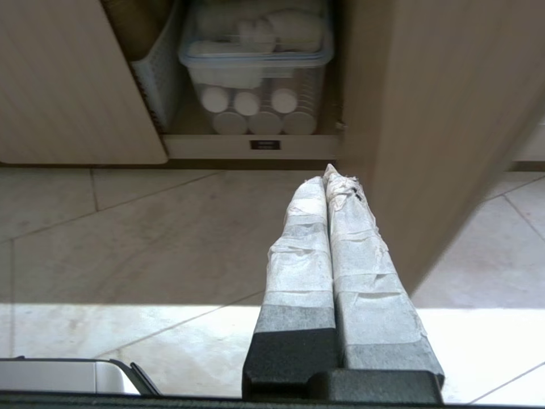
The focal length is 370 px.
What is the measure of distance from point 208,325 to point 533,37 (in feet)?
2.25

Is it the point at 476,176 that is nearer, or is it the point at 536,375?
the point at 476,176

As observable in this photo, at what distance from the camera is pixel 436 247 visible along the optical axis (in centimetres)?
34.6

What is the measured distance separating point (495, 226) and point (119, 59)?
86.6cm

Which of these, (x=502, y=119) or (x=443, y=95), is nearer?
(x=502, y=119)

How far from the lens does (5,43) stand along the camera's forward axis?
2.145ft

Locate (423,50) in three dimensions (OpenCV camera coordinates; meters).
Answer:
(0.145, -0.148, 0.340)

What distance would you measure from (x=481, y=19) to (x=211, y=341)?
664 mm

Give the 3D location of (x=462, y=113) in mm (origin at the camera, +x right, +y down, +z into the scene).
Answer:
(151, -72, 278)

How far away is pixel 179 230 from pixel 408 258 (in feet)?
1.89

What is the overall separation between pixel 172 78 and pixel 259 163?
29.4 centimetres

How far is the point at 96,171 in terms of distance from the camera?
976mm

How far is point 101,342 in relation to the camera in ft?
2.37

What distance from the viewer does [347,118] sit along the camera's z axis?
716mm

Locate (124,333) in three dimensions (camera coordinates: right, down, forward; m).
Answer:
(-0.290, 0.254, 0.730)

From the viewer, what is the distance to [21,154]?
0.91 metres

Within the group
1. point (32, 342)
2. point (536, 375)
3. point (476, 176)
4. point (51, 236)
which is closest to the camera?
point (476, 176)

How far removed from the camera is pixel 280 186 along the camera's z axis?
3.023 feet

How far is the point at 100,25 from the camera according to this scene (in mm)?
616

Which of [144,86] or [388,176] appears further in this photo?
[144,86]

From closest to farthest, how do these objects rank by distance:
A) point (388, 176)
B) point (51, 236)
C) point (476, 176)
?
1. point (476, 176)
2. point (388, 176)
3. point (51, 236)

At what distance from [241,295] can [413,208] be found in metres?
0.46

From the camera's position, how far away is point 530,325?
0.69 meters
